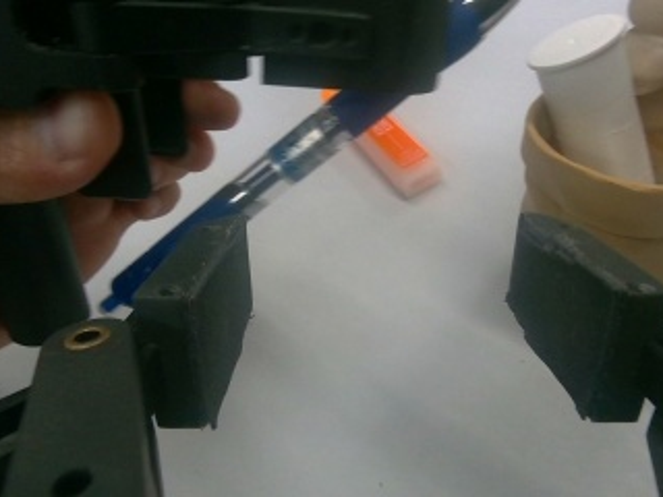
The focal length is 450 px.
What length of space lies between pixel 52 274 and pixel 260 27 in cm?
10.2

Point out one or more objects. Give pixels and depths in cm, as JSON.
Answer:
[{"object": "pen", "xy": [315, 156], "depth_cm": 11.1}, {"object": "cup", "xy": [657, 218], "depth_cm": 11.6}]

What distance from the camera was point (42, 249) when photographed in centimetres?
13.5

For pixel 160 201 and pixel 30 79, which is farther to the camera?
pixel 160 201

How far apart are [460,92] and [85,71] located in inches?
10.11

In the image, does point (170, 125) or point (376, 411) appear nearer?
point (170, 125)

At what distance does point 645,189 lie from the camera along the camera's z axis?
0.111 meters

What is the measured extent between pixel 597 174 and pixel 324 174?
180 millimetres

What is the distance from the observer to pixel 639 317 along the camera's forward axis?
0.229 feet

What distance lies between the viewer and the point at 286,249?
24.8 cm

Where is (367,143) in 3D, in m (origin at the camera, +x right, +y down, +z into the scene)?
(0.022, -0.062, 0.265)

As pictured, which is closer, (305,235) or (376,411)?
(376,411)

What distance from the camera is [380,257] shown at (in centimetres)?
22.4

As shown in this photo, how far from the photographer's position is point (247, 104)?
0.365m

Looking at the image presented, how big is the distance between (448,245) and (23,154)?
172 millimetres

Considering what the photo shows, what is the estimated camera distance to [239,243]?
0.093 metres

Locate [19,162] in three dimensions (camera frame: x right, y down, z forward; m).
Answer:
(-0.062, -0.017, 0.091)

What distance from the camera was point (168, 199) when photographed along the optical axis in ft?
0.571
